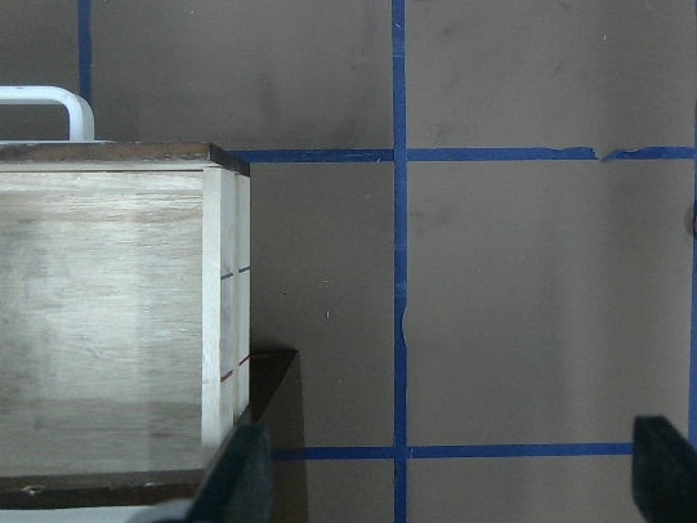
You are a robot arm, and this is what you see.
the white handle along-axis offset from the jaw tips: 0.16 metres.
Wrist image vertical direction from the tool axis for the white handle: Up.
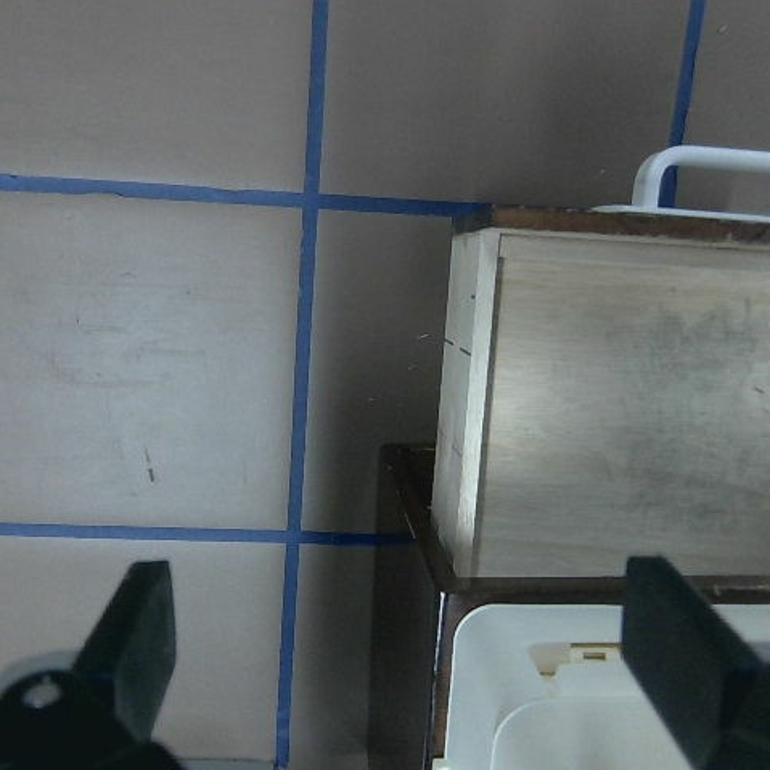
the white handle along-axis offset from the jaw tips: 0.22 metres.
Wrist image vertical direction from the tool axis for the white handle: Up.
